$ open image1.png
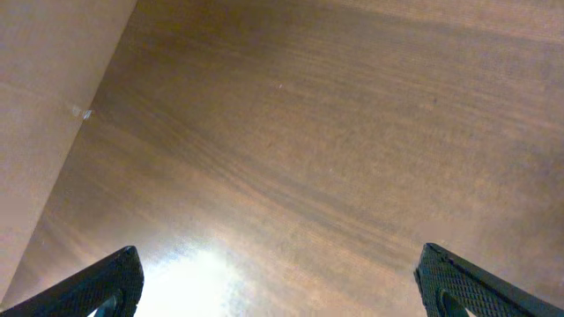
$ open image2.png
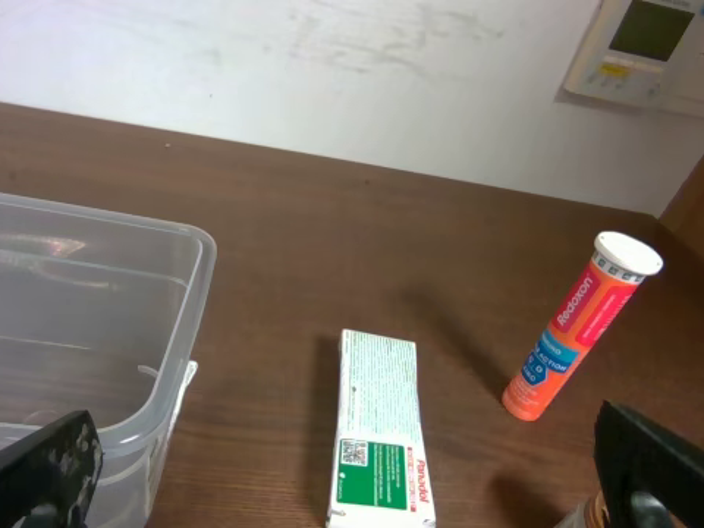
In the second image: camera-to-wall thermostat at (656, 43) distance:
57.3cm.
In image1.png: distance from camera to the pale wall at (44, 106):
46.8cm.
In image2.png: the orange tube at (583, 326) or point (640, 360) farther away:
Point (640, 360).
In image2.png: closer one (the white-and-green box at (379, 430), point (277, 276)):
The white-and-green box at (379, 430).
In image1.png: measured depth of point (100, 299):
7.4cm.
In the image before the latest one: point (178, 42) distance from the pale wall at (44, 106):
24.5cm.
